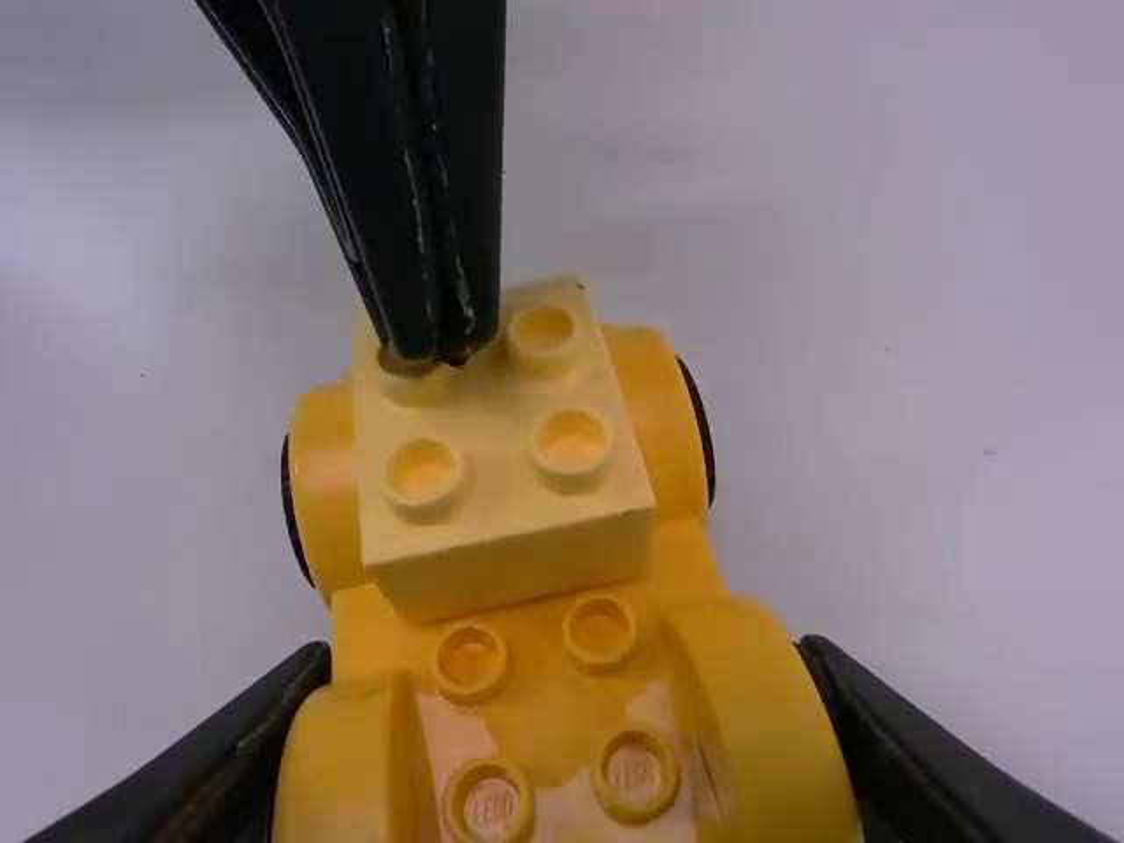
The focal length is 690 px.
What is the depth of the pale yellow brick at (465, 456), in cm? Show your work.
Actual size ~ 3.3 cm
Edge pixels: (357, 481), (632, 420)
Size in pixels = sqrt((632 - 357)**2 + (481 - 420)**2) = 282 px
Distance = focal length * actual size / size in pixels = 690 * 3.3 / 282 = 8.1 cm
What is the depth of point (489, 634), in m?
0.084
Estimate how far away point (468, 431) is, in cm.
8.2
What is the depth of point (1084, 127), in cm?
17.5
